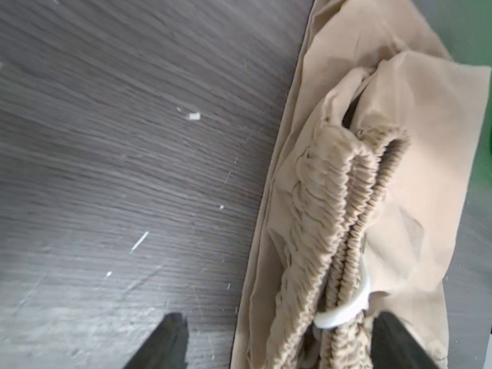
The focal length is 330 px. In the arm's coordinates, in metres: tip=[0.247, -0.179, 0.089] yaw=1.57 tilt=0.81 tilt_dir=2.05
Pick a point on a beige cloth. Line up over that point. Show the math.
Beige cloth: pixel (361, 147)
Where the gripper would land: (153, 250)
Error right in the picture ~ 0.065 m
Error up in the picture ~ 0.043 m
Picture right, in the arm's axes = (cos(yaw), sin(yaw)) = (cos(1.57), sin(1.57)) = (0.001, 1.000)
Picture up, in the arm's axes = (-sin(yaw), cos(yaw)) = (-1.000, 0.001)
Move = error right * picture right + error up * picture up = 0.065 * (0.001, 1.000) + 0.043 * (-1.000, 0.001) = (-0.043, 0.065) m
New position = tip + move = (0.247, -0.179) + (-0.043, 0.065) = (0.204, -0.114) m
Distance to move = sqrt((-0.043)**2 + 0.065**2) = 0.078 m
Lined up before the move (within 0.02 m)? 0.078 >= 0.02, so no
